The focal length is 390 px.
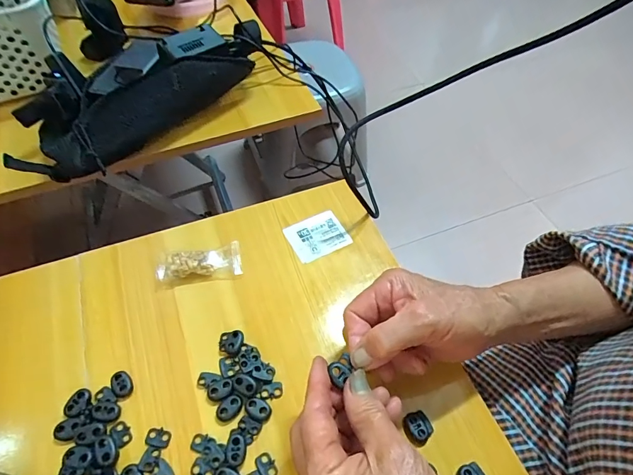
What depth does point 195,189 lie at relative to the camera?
1.113m

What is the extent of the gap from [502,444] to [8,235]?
1029 mm

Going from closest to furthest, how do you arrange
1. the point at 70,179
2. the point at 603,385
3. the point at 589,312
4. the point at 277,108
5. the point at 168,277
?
the point at 603,385, the point at 589,312, the point at 168,277, the point at 70,179, the point at 277,108

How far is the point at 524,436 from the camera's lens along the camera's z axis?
33.4 cm

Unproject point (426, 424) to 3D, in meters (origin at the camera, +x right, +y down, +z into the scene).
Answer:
(0.085, 0.145, 0.305)

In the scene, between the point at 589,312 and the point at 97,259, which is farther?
the point at 97,259

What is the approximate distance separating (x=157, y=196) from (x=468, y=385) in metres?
0.637

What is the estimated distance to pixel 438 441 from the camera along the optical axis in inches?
11.88

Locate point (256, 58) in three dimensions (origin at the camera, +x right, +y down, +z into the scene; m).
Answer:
(-0.090, -0.265, 0.581)

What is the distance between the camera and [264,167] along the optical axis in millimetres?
1064

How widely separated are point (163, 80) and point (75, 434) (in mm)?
380

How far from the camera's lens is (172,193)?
1.099m

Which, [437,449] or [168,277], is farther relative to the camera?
[168,277]

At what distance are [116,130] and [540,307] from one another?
0.477 metres

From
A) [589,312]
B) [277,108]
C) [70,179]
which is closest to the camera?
[589,312]

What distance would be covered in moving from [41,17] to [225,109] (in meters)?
0.258

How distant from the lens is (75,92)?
0.478 metres

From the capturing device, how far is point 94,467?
27.7 cm

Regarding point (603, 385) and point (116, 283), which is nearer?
point (603, 385)

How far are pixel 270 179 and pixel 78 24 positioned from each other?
0.585m

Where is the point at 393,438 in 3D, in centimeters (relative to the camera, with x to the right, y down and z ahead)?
(4.5, 11.6, 22.7)

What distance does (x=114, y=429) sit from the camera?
30.1 centimetres

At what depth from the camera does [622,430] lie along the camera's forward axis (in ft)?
0.834
